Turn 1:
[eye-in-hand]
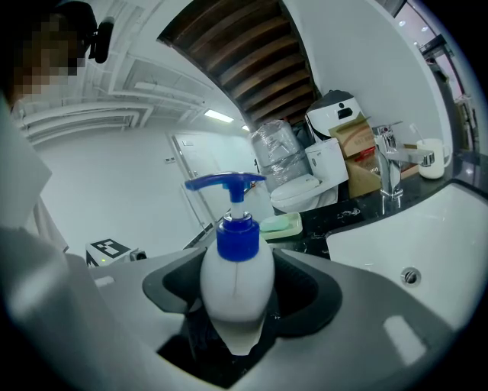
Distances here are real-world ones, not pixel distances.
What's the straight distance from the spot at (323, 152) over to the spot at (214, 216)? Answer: Approximately 2.04 m.
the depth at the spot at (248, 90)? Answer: Approximately 1.35 m.
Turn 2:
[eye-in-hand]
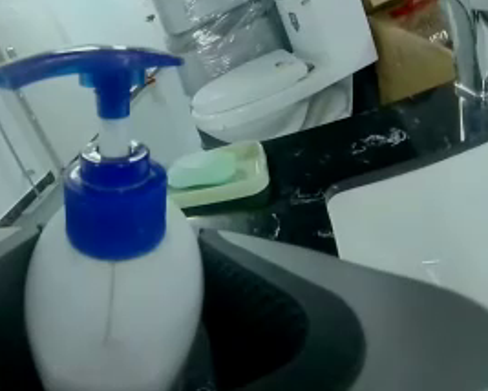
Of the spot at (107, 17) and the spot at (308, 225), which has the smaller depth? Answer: The spot at (308, 225).
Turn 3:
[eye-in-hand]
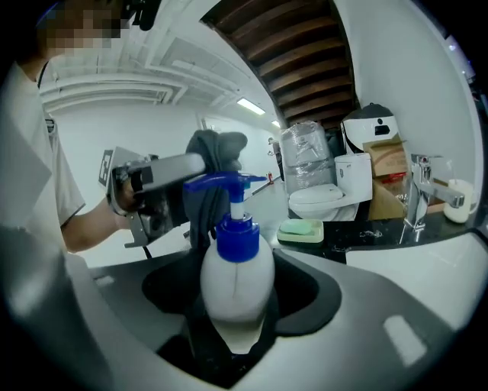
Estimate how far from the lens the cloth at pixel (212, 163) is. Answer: Approximately 0.11 m.
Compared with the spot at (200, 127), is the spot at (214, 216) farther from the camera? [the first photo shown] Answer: No.
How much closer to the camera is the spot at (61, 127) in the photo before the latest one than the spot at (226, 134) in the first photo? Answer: 1.78 m.
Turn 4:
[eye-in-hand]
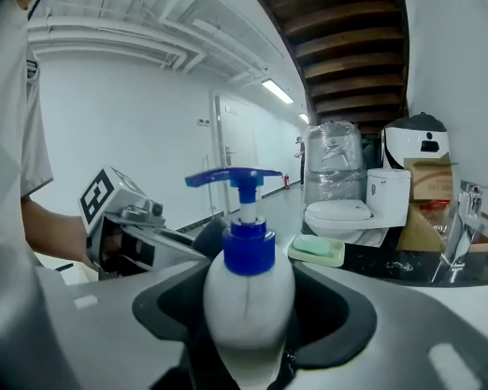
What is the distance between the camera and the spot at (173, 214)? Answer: Approximately 1.66 m.
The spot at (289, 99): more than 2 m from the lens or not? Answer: Yes.
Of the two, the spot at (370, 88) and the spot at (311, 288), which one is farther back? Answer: The spot at (370, 88).
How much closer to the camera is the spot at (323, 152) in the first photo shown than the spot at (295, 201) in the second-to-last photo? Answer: 0.20 m.
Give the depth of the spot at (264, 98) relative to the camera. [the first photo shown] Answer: Approximately 1.46 m.
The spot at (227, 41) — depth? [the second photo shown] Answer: Approximately 1.13 m.
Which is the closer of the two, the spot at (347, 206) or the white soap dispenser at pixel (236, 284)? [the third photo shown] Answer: The white soap dispenser at pixel (236, 284).
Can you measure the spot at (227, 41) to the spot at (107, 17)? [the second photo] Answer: Approximately 2.67 m.
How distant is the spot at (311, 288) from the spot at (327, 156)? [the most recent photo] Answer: Approximately 1.25 m.
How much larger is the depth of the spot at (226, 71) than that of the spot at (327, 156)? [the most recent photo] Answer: Approximately 0.88 m.
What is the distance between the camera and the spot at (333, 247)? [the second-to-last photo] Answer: Approximately 0.20 m.
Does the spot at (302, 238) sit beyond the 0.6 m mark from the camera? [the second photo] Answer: No.
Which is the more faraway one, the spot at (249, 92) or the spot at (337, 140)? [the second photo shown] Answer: The spot at (249, 92).
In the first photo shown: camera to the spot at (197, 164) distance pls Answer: Approximately 2.25 m.
